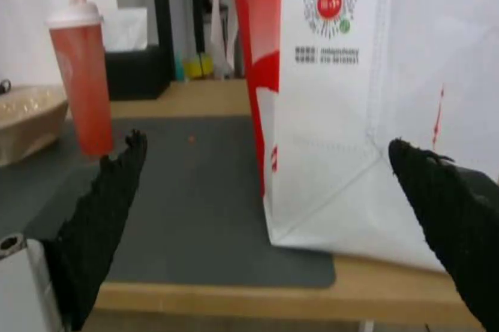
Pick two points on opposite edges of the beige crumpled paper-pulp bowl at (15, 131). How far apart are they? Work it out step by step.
True size ≈ 12.9 cm
Opposite edges: (1, 95), (26, 157)
Apparent size = √((26 - 1)² + (157 - 95)²) = 67 px
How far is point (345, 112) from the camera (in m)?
0.272
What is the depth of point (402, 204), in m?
0.282
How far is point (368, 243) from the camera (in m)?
0.305
